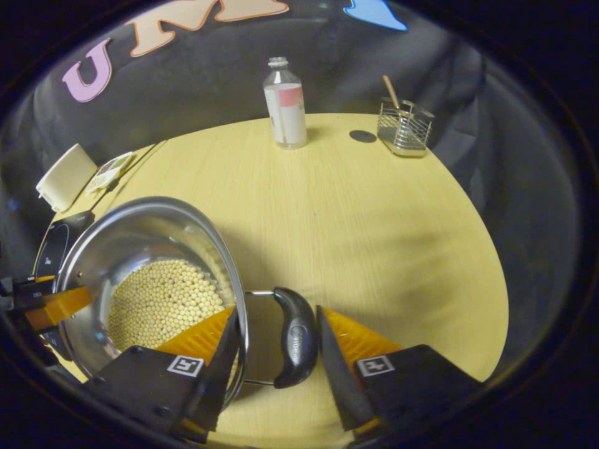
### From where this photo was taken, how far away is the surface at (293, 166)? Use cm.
Estimated at 29.8 centimeters.

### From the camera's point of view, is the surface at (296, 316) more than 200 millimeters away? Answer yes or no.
no

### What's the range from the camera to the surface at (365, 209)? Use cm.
About 23.8 centimeters.

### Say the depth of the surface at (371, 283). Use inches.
About 7.2 inches from the camera.

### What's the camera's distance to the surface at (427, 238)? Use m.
Depth: 0.207 meters.

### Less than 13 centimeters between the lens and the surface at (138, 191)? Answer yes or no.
no

